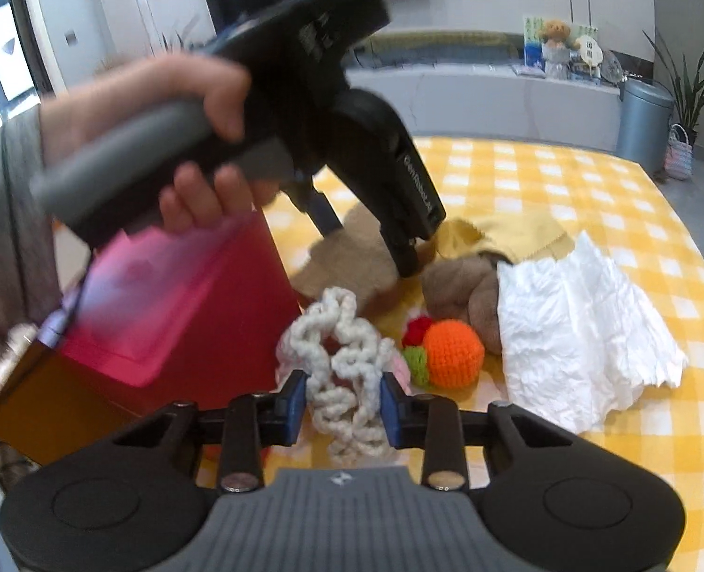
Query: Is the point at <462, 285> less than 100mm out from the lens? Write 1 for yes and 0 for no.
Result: 0
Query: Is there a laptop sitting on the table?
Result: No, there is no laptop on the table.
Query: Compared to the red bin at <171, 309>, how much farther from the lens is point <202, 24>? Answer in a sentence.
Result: Depth difference is 1444mm.
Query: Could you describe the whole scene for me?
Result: A black gripper is reaching toward a chunky off-white knitted or yarn item on a table with a yellow and white checked covering, while a hand holds another black gripping device at the left. Around it are a red container, brown and white pieces of fabric, and a small orange knitted item. In the background there is a pale counter or ledge, a grey bin and a plant.
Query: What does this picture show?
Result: It shows black gripping devices working over a pile of soft fabric and knitted items beside a red container on a checked table.
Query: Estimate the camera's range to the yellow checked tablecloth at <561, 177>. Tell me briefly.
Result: 384mm or so.
